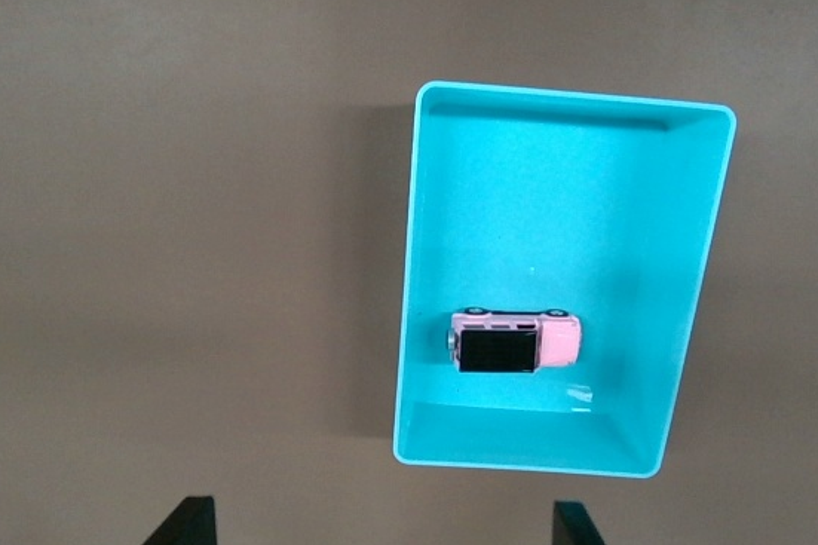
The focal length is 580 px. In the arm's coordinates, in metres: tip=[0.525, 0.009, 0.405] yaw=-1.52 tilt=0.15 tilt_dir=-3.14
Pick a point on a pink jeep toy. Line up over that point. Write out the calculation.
Pink jeep toy: pixel (487, 342)
Where the gripper would land: (413, 260)
Error right in the image ≈ 0.067 m
Error up in the image ≈ -0.075 m
Image right, in the arm's axes = (cos(yaw), sin(yaw)) = (cos(-1.52), sin(-1.52)) = (0.051, -0.999)
Image up, in the arm's axes = (-sin(yaw), cos(yaw)) = (0.999, 0.051)
Move = error right × image right + error up × image up = 0.067 × (0.051, -0.999) + (-0.075) × (0.999, 0.051) = (-0.072, -0.071) m
Goal = tip + move = (0.525, 0.009) + (-0.072, -0.071) = (0.453, -0.062) m
Length of the move = √((-0.072)² + (-0.071)²) = 0.101 m
Lined up already (within 0.02 m)? 0.101 ≥ 0.02, so no
